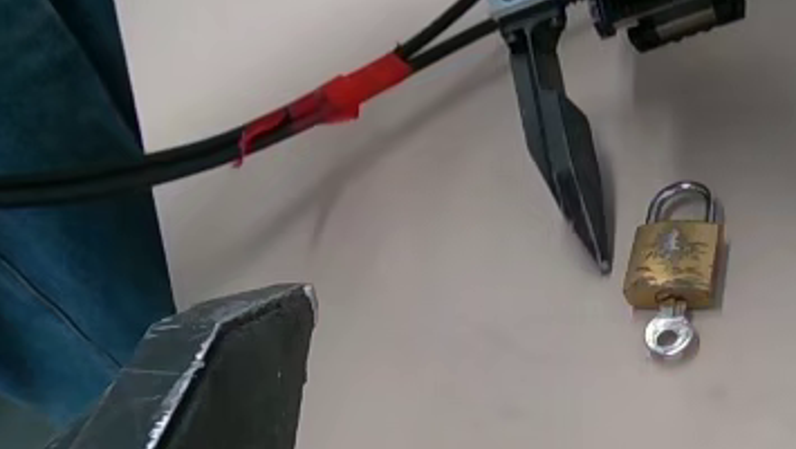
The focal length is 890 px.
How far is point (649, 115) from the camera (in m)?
0.286
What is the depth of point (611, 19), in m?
0.255
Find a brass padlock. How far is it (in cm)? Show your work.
Position in the image: (671, 279)
Opposite edges: (631, 264), (718, 275)
Size in the image = sqrt((718 - 631)^2 + (275 - 264)^2) = 88 px
Physical size ≈ 2.3 cm
Distance from the camera = focal length * physical size / size in the image = 890 * 2.3 / 88 = 23.3 cm
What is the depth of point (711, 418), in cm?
21.1
